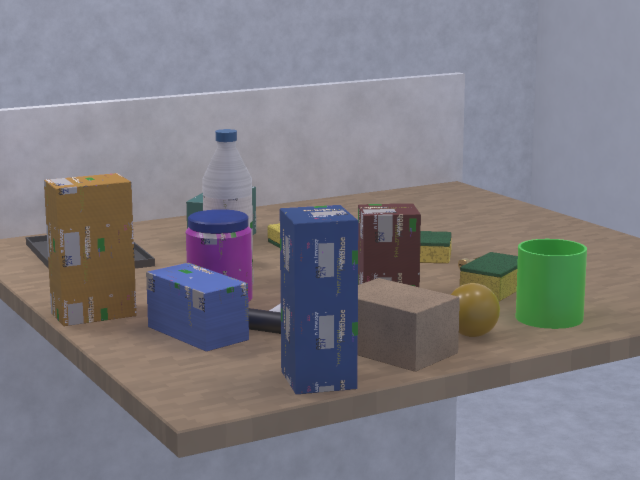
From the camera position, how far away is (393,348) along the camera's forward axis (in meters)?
1.533

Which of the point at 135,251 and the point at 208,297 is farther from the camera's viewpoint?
the point at 135,251

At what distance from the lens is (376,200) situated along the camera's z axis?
237.8 centimetres

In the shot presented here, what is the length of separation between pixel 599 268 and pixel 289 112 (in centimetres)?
66.1

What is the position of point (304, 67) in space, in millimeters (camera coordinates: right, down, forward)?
(-65, -718, 5484)

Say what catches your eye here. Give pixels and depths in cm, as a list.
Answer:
- box (389,243): 175.7 cm

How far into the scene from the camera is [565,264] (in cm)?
164.9

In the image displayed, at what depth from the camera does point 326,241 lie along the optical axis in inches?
55.66

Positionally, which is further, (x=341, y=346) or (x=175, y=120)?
(x=175, y=120)

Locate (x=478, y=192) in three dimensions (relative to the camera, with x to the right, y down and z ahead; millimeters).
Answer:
(294, -88, 2440)

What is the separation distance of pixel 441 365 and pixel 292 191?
0.877 meters

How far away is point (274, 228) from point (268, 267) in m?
0.131

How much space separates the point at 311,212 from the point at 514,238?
73.6 centimetres

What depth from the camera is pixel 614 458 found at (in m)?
3.542

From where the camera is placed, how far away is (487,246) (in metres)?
2.063

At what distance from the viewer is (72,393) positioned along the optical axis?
2.237m

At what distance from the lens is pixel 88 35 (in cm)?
507.6

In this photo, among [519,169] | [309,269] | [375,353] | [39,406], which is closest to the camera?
[309,269]
